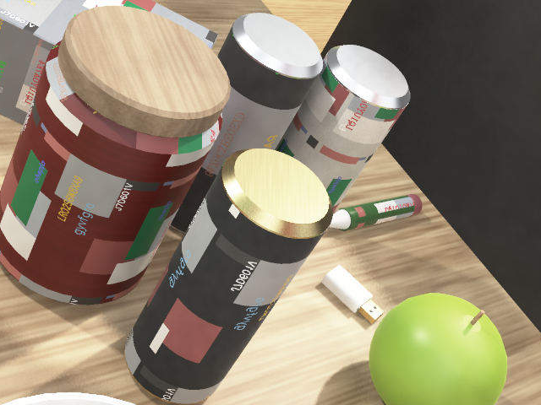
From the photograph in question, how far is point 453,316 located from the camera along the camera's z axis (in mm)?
478

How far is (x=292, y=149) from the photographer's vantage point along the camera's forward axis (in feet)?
1.68

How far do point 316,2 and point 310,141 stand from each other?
2209 millimetres

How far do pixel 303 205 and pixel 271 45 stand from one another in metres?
0.12

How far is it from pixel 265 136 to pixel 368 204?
15.1 centimetres

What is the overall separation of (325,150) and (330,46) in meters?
0.48

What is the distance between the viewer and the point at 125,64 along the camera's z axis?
395 mm

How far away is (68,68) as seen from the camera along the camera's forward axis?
387 mm

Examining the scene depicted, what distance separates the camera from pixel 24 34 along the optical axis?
505 mm

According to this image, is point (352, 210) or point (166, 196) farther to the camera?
point (352, 210)

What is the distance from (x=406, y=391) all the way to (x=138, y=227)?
16.7cm

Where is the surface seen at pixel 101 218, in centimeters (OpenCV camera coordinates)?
(-7.9, 0.7, 41.6)

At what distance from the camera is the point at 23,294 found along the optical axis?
45.4cm

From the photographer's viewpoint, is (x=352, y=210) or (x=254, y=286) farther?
(x=352, y=210)

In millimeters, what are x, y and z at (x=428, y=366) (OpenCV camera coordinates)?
(82, 86, 465)

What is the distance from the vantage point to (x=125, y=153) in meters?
0.39

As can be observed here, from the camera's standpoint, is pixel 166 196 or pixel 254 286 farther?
pixel 166 196

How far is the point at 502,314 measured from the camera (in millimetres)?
620

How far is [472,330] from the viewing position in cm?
47.5

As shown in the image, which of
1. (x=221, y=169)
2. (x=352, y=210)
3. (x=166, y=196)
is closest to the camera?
(x=221, y=169)

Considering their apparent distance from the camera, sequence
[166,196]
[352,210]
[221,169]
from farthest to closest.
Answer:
[352,210] → [166,196] → [221,169]

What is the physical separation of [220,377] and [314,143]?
0.467ft

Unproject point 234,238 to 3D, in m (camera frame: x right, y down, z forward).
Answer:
(-0.015, 0.015, 0.373)
